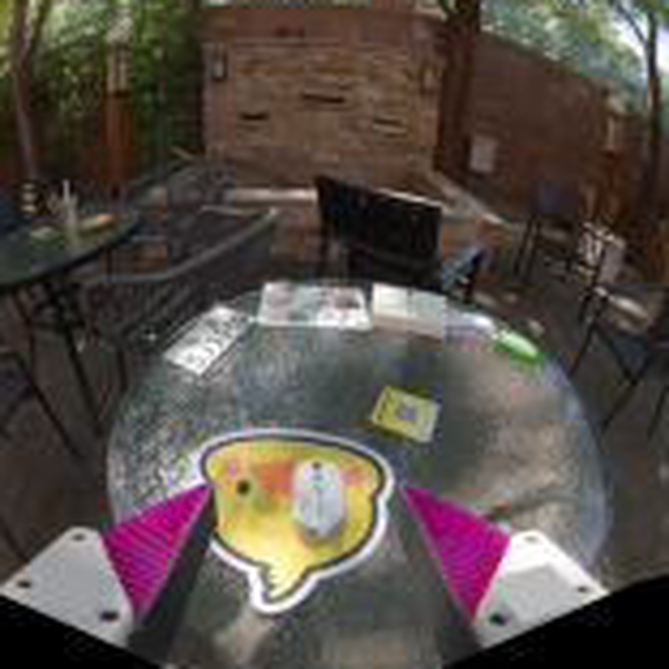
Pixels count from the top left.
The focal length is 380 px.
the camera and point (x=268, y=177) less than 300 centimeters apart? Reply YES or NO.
NO

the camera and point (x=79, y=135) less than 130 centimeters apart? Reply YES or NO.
NO

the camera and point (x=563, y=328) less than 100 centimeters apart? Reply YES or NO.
NO

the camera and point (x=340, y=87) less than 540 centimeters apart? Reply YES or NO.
YES

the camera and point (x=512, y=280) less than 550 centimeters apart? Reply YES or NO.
YES

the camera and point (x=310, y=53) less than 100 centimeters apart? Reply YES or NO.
NO

